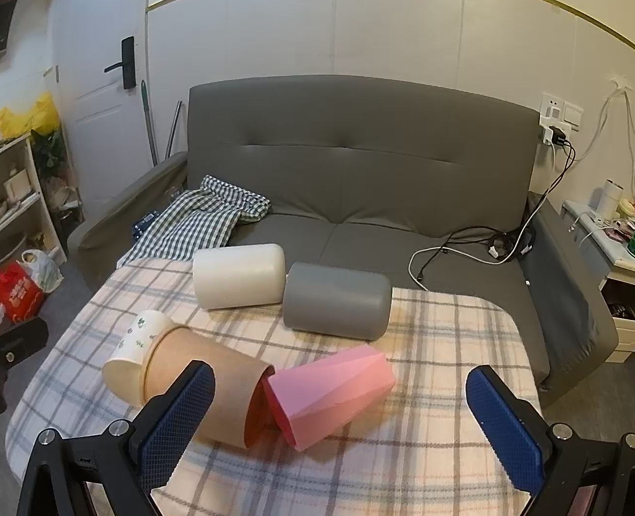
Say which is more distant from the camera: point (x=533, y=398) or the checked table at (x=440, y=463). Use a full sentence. Out of point (x=533, y=398) and the checked table at (x=440, y=463), the one further from the camera is point (x=533, y=398).
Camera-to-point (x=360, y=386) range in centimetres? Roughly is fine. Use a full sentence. The estimated depth of point (x=360, y=386) from the camera is 21 cm.
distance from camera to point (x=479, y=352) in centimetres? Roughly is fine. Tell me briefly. Point (x=479, y=352) has a depth from the camera of 29 cm.
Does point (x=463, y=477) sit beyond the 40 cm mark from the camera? no
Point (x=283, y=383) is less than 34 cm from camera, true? yes
